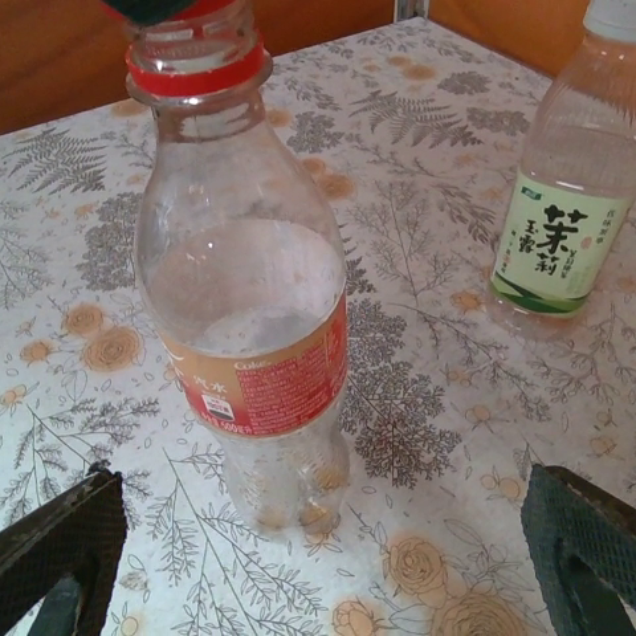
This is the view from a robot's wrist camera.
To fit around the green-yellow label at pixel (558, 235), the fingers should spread six centimetres.
